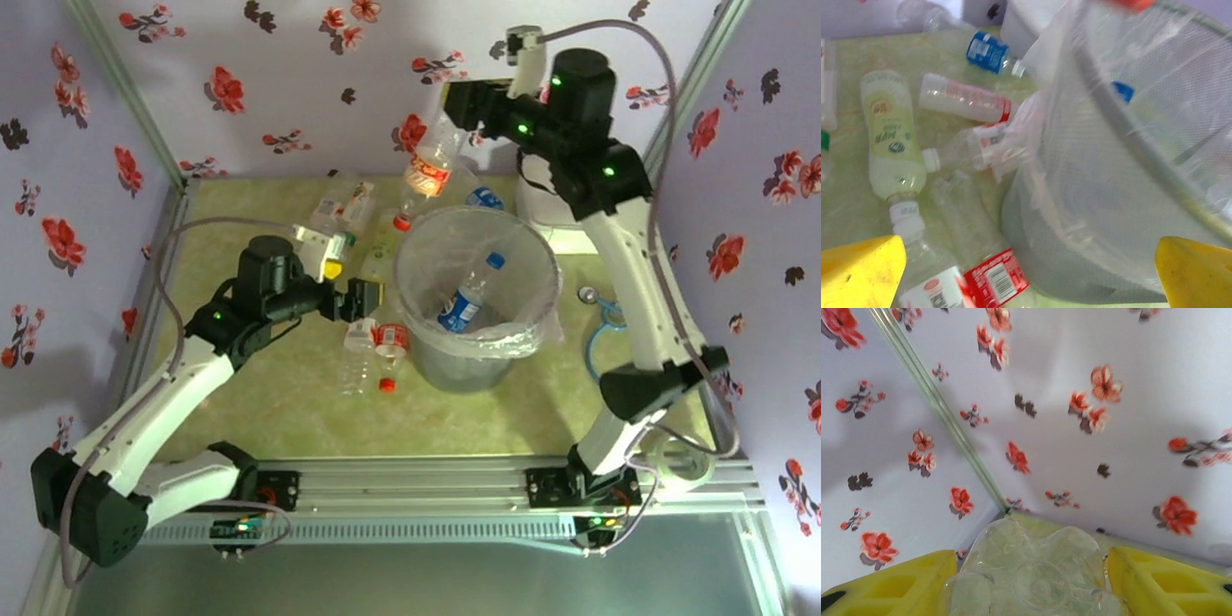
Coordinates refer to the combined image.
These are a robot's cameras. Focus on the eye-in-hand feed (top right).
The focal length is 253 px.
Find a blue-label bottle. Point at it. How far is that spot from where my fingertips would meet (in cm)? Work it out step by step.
Where the fingertips would meet: pixel (1029, 232), depth ≈ 9.5 cm
Blue-label bottle: pixel (987, 51), depth ≈ 47.8 cm
Forward = object depth - fingertip depth = 47.8 - 9.5 = 38.3 cm
Right of the fingertips ≈ -7.5 cm
Down from the fingertips ≈ -22.5 cm
Total distance = √(forward² + right² + down²) = √(38.3² + (-7.5)² + (-22.5)²) = 45.0 cm
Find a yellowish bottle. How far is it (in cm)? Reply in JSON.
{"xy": [889, 145], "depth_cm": 30.1}
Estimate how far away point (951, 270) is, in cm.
25.9
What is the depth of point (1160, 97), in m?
0.32
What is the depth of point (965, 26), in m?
0.49
